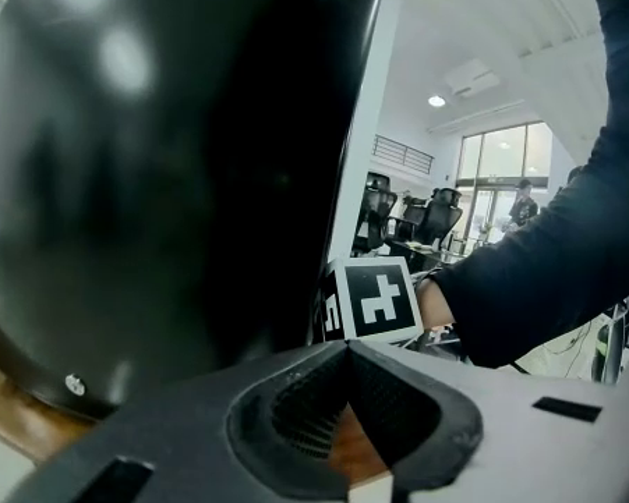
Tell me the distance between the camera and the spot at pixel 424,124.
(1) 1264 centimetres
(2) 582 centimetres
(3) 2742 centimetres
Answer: (2) 582 centimetres
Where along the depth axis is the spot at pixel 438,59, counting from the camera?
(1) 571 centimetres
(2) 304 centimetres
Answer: (2) 304 centimetres
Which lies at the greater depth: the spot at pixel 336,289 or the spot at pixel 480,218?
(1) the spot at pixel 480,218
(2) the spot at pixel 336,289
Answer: (1) the spot at pixel 480,218
